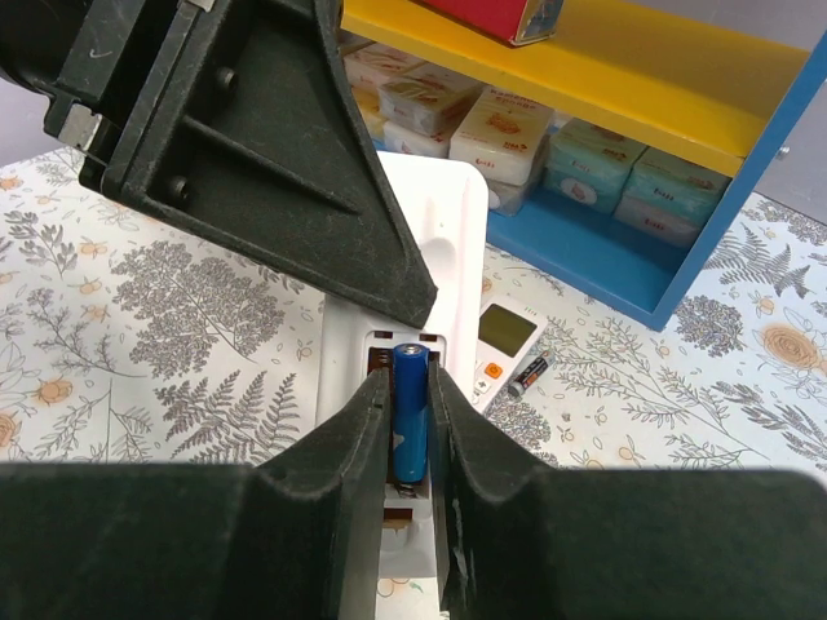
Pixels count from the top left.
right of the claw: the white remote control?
Yes

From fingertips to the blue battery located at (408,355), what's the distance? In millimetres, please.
13

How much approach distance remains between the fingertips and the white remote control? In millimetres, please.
138

